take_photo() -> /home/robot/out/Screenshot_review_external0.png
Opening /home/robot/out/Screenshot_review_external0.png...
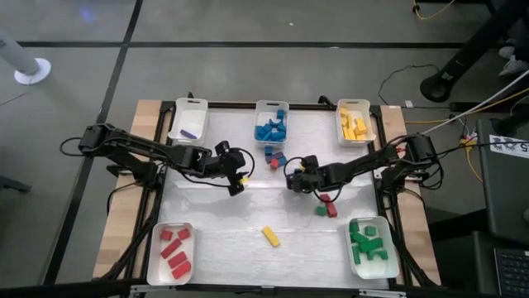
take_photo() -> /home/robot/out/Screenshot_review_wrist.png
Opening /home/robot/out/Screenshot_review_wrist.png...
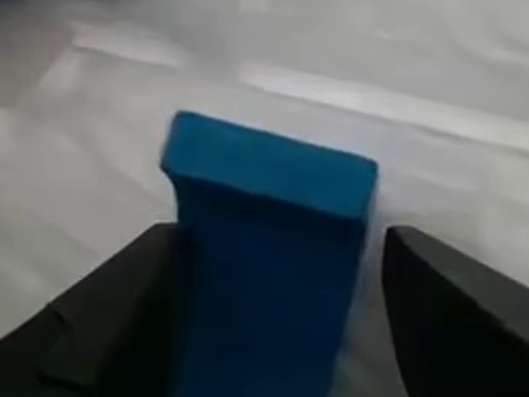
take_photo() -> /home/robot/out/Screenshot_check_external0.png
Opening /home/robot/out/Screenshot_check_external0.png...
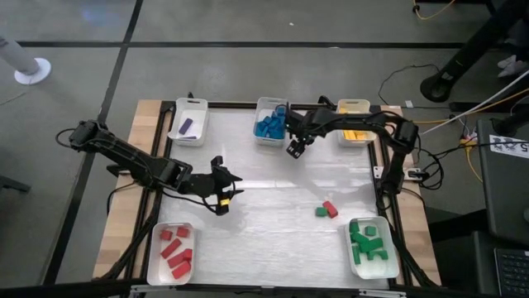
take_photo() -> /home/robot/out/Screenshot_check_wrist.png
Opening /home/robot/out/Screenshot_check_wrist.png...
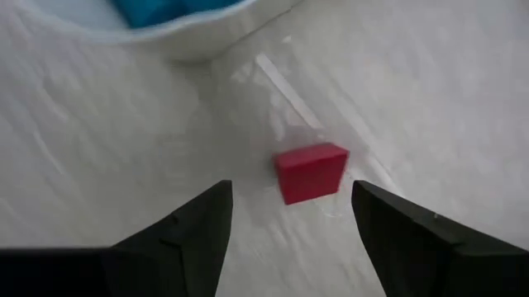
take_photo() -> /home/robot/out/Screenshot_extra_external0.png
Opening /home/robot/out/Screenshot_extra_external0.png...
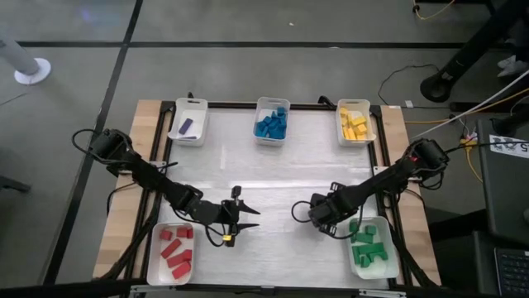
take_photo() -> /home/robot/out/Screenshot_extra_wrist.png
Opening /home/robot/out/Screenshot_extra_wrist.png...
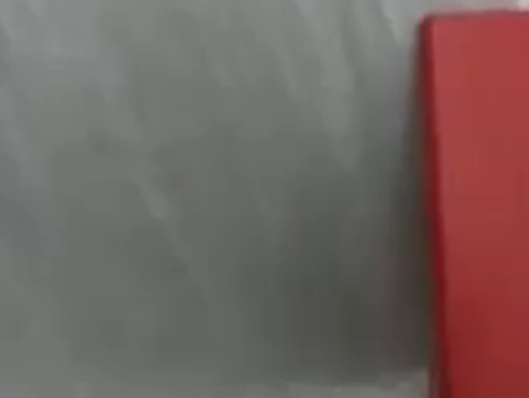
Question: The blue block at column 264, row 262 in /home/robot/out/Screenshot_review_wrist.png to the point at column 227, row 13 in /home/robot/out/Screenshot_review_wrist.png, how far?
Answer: roughly 5.0cm

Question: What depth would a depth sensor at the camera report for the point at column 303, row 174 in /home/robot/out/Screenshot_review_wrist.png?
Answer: The point at column 303, row 174 in /home/robot/out/Screenshot_review_wrist.png sits about 10.3cm away.

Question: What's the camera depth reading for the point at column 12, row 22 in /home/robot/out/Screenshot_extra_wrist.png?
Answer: Approximately 11.8cm.

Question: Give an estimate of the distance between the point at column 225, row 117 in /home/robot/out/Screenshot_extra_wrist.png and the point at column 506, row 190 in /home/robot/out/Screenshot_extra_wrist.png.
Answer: They're about 4.0cm apart.

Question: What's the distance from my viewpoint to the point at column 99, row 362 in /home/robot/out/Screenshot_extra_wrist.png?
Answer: The camera is 12.6cm from the point at column 99, row 362 in /home/robot/out/Screenshot_extra_wrist.png.

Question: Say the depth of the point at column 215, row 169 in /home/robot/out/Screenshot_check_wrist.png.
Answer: Roughly 14.6cm.

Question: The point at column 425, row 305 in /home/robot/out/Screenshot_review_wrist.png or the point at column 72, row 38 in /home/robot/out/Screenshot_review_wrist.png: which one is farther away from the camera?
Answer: The point at column 72, row 38 in /home/robot/out/Screenshot_review_wrist.png is the more distant one.

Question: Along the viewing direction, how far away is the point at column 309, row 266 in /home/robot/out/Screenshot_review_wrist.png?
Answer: Estimated at 11.0cm.

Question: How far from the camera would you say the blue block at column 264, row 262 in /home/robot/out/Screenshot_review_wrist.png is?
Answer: It's roughly 11.0cm from the lens.

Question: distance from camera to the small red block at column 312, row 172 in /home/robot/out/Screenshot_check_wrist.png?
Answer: 13.1cm.

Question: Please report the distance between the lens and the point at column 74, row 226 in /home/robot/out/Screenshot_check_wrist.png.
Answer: The camera is 14.3cm from the point at column 74, row 226 in /home/robot/out/Screenshot_check_wrist.png.

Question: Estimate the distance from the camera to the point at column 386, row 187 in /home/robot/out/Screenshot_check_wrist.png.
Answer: It's roughly 15.7cm from the lens.

